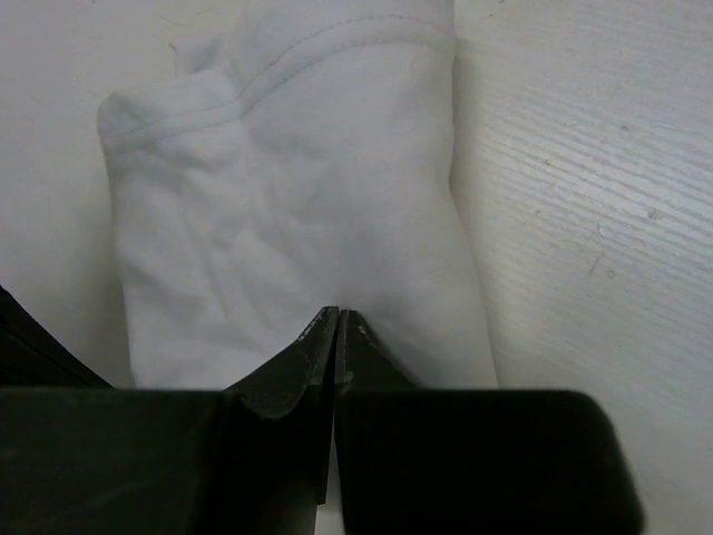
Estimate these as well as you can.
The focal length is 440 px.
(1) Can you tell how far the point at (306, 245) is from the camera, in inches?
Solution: It's about 6.0 in away.
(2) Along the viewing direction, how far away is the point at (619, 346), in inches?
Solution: Looks like 5.2 in.
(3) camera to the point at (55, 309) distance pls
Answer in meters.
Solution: It's roughly 0.265 m from the lens.
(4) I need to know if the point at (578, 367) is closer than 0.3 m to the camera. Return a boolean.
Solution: true
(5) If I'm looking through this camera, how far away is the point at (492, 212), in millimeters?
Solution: The point at (492, 212) sits about 153 mm away.
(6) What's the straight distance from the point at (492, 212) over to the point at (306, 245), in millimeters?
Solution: Looks like 66 mm.
